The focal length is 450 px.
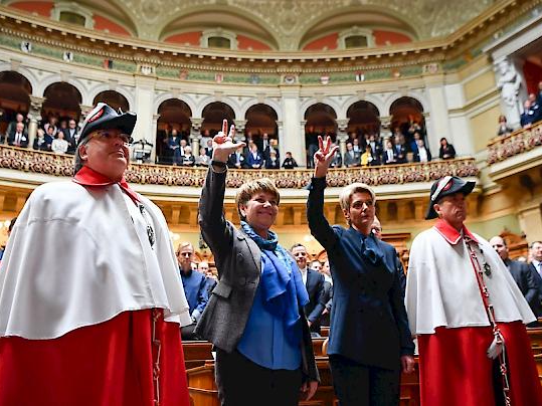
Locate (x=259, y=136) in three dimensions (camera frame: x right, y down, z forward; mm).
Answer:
(-416, -2477, 16807)

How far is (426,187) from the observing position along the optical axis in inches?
514

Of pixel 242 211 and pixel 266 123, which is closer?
pixel 242 211

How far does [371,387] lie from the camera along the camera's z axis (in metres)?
2.30

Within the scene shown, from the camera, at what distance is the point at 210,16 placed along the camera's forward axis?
53.3 feet

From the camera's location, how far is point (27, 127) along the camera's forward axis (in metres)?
13.8

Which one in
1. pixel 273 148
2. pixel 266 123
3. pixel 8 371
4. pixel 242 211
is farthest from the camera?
pixel 266 123

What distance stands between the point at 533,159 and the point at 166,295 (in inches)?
463

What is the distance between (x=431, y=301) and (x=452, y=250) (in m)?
0.38

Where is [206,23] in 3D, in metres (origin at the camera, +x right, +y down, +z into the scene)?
(-2.34, -6.51, 16.41)

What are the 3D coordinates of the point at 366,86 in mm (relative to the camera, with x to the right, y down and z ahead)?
(3198, -3898, 15330)

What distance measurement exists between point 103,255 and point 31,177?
11.2 metres

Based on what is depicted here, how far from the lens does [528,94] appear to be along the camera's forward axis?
42.6ft

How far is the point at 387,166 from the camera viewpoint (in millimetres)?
13500

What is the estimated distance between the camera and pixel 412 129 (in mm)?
14940

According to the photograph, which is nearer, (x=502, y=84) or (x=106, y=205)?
(x=106, y=205)

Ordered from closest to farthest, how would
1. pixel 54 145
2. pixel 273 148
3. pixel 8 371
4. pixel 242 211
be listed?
pixel 8 371 < pixel 242 211 < pixel 54 145 < pixel 273 148

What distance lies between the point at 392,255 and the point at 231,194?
33.8ft

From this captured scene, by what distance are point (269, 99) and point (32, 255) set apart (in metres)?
14.2

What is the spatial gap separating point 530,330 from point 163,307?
14.5 feet

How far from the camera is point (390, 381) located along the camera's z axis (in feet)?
7.57

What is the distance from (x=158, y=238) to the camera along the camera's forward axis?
1939 millimetres
